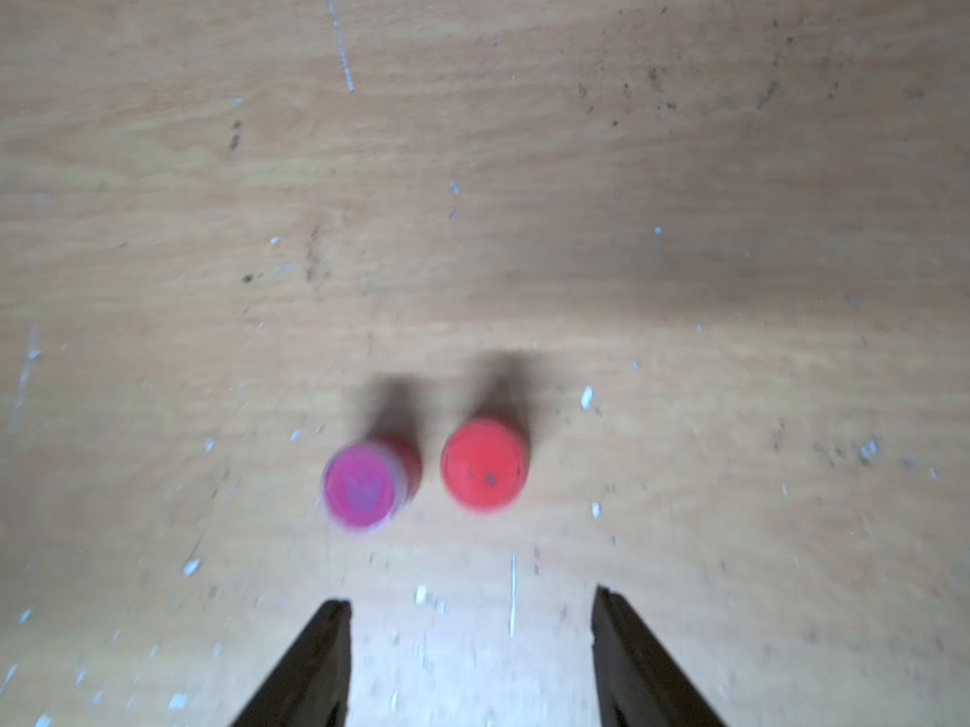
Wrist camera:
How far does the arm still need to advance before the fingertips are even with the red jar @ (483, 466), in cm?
Approx. 7.4 centimeters

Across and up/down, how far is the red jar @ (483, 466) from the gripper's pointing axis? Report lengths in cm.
Right by 0.8 centimeters; down by 2.2 centimeters

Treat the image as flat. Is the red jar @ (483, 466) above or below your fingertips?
Above

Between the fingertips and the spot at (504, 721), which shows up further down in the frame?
The spot at (504, 721)

